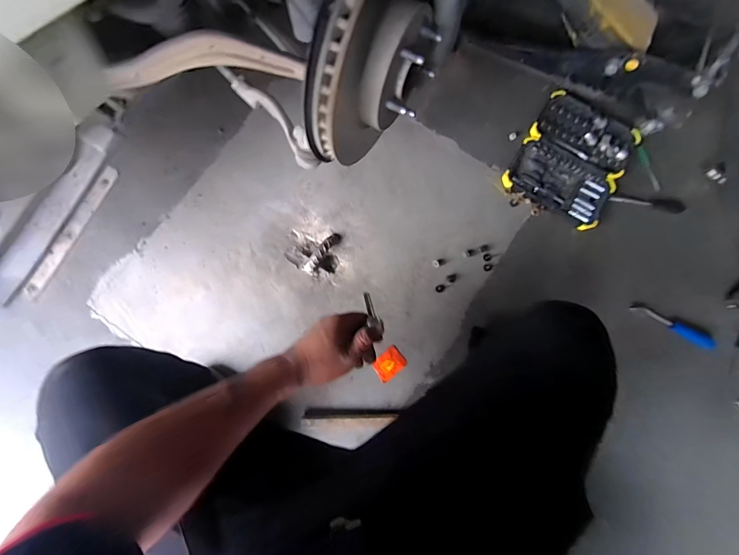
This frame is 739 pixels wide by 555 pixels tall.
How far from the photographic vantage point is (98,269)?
0.886m

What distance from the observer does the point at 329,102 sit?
1.514ft

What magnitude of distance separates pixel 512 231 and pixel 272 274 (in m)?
0.619

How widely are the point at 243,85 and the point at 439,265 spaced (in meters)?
0.563

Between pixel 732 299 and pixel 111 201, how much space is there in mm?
1548

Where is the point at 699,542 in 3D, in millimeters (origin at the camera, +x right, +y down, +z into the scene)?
(888, 711, 981)

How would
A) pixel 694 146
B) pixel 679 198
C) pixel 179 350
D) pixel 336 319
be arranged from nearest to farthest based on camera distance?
pixel 336 319
pixel 179 350
pixel 679 198
pixel 694 146

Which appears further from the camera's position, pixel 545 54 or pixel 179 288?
pixel 545 54

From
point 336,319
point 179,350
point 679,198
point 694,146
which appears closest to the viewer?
point 336,319

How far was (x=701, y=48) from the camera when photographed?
90.4 cm

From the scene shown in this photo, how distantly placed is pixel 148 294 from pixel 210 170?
1.134 feet

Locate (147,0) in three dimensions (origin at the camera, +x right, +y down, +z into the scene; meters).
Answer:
(-0.326, -0.405, 0.535)

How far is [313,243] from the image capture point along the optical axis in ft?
3.117

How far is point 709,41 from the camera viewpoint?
869 mm

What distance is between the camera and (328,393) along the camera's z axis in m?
0.847

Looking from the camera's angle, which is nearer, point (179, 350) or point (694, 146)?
point (179, 350)

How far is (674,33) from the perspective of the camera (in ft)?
3.201

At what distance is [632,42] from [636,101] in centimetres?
13.8

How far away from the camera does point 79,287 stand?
0.864 m

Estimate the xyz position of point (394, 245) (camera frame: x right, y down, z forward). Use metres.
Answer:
(0.062, -0.079, 0.914)

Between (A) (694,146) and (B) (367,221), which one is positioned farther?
(A) (694,146)

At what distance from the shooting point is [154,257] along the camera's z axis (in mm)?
887

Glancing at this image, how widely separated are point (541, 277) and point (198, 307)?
805 millimetres
